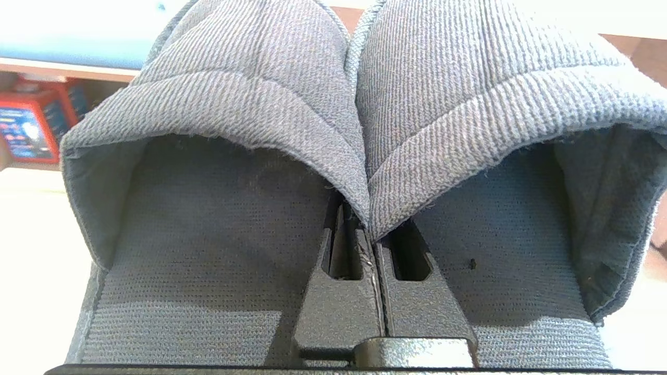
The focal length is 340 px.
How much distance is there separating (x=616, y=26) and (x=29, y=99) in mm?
1379

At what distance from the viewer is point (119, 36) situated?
69.8cm

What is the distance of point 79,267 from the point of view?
32.71 inches

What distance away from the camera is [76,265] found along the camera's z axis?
32.78 inches

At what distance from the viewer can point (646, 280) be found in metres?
0.94

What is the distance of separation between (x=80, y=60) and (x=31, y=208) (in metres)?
0.52

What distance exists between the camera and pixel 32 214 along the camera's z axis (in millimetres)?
938

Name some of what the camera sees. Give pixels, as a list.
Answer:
- slippers [359,155]

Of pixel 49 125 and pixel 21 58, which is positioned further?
pixel 49 125

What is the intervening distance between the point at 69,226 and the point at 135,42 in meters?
0.56

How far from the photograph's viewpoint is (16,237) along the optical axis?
0.88 meters

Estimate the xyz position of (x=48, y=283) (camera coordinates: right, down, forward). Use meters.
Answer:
(-0.683, 0.225, 0.792)

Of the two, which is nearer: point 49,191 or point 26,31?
point 26,31

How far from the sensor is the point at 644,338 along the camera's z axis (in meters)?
0.82

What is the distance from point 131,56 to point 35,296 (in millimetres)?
588

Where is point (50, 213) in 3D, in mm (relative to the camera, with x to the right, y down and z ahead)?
(-812, 73, 947)

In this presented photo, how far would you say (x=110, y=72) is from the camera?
2.356 ft

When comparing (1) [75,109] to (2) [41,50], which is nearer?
(2) [41,50]
